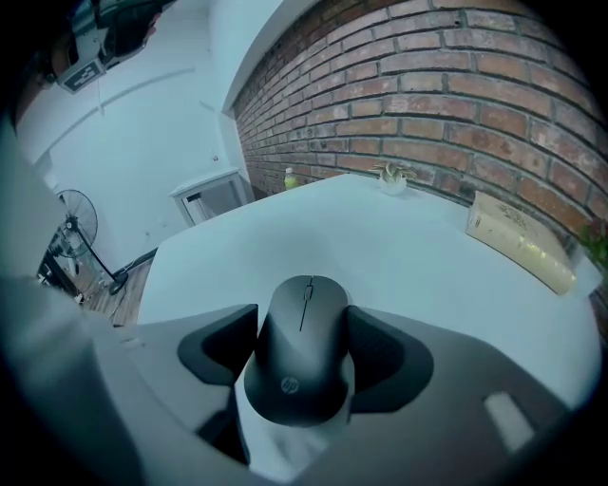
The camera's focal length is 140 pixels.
Q1. How distant is pixel (361, 281) from pixel (417, 145)?
[A] 14.9 in
[B] 27.6 in
[C] 51.0 in
[D] 94.1 in
A1. A

Q2. At what distance from the camera does pixel (361, 281) appear?
[A] 3.0 in
[B] 5.2 in
A2. B

Q3. How far away does the computer mouse @ (301, 361) sit from the point where this was shot?
[A] 2.4 in
[B] 1.6 in
A3. A

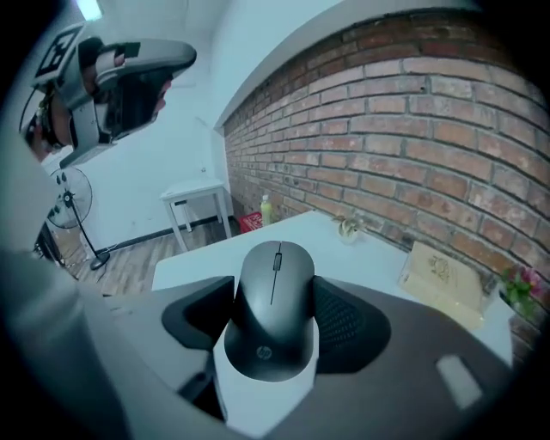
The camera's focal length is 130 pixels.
Q4. How distant is the mouse @ (271, 331) from pixel (270, 100)?
[A] 36.3 in
[B] 52.4 in
A4. A

Q5. At what distance from the camera does the white table @ (361, 253) appear?
[A] 20.5 in
[B] 11.9 in
A5. B

Q6. How far away does the mouse @ (271, 331) sit from the point where this was shot?
[A] 2.4 in
[B] 3.7 in
[C] 1.6 in
A6. A

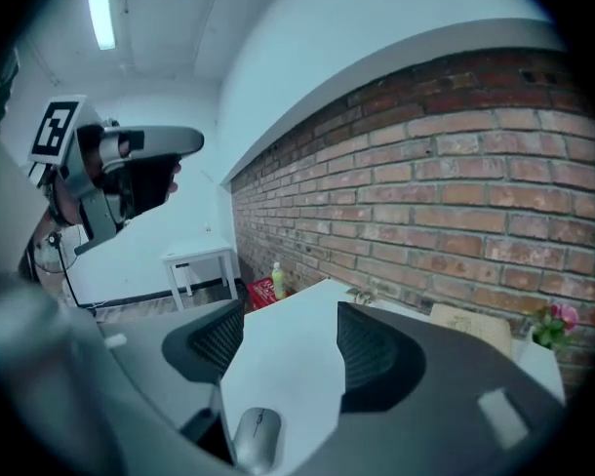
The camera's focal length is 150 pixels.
Q7. How distant is pixel (280, 315) from pixel (415, 172)?
[A] 79.0 in
[B] 21.2 in
[C] 40.9 in
A7. B

Q8. At what distance from the camera does pixel (163, 310) appear?
[A] 49.7 in
[B] 93.4 in
A8. A

Q9. How far away does pixel (288, 126) sit from the point where this was shot?
[A] 22.2 in
[B] 5.9 in
[C] 11.5 in
A9. A

